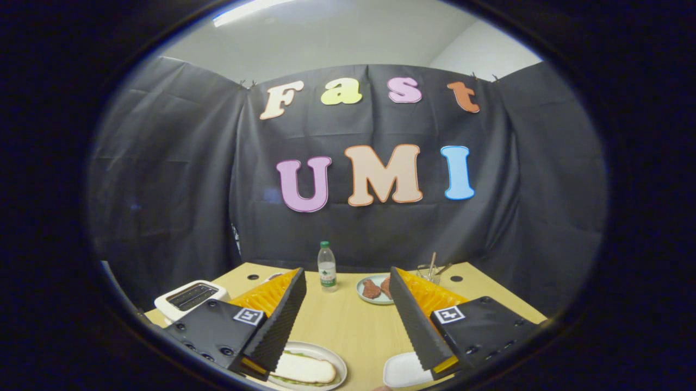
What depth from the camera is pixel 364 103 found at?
2.894ft

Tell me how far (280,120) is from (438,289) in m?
1.20

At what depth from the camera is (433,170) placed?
2.798 feet

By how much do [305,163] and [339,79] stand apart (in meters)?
0.71

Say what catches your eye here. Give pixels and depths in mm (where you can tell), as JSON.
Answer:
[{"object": "leafy greens", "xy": [288, 354]}, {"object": "water bottle", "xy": [327, 267]}, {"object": "white tray", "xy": [402, 371]}, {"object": "round plate", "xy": [331, 361]}, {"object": "bench", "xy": [348, 326], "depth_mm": 400}, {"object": "toaster", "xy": [188, 298]}]

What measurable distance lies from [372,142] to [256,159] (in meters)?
0.71

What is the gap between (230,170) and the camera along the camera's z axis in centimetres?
92.8

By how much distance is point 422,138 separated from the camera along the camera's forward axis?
850mm

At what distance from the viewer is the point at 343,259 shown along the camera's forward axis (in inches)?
36.09

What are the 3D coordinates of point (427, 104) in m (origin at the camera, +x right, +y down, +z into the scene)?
(0.435, -0.663, 0.831)

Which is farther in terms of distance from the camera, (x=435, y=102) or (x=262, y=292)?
(x=435, y=102)

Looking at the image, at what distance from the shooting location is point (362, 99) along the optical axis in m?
0.88

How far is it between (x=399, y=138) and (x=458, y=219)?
585 mm

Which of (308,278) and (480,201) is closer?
(308,278)

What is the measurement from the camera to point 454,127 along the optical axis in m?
0.81

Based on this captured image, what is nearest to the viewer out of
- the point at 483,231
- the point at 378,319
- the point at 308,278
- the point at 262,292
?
the point at 262,292

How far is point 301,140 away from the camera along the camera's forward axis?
0.94 metres

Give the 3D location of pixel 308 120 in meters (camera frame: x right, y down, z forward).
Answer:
(-0.266, -0.556, 0.928)
